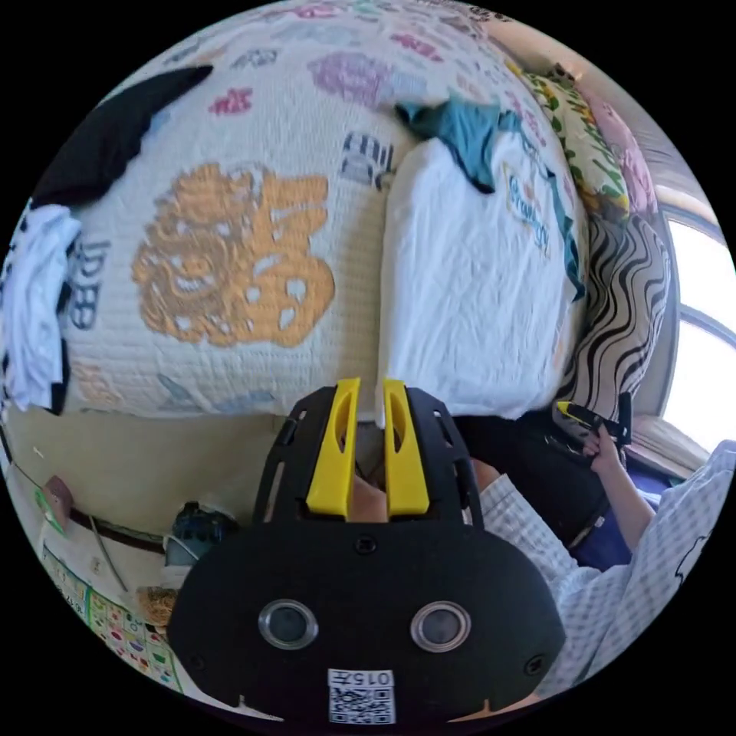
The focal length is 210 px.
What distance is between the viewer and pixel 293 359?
20.9 cm

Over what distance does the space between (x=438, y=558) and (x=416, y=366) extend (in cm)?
24.4

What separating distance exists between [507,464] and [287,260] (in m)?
0.959

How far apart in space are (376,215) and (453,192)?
13.1cm

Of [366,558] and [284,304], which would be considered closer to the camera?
[366,558]

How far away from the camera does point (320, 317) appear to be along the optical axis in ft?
0.690

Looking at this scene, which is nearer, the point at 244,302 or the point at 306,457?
the point at 306,457

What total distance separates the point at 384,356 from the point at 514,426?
821mm

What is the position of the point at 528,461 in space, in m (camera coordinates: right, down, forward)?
(0.615, 0.338, 0.679)

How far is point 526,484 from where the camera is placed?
2.116 ft

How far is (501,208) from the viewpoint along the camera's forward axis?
26.3cm

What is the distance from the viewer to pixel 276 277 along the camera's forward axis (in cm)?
18.0

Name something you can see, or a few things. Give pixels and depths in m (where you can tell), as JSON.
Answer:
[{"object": "white tee", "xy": [468, 291], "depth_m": 0.281}, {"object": "black garment", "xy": [107, 138]}, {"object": "bed", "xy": [253, 322], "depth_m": 0.181}]

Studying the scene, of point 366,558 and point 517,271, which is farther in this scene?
point 517,271

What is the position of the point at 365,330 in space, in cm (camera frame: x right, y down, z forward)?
(-0.8, -5.0, 23.6)

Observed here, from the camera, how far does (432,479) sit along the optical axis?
0.223 ft

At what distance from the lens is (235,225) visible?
148 mm

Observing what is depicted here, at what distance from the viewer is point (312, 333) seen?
0.211 m
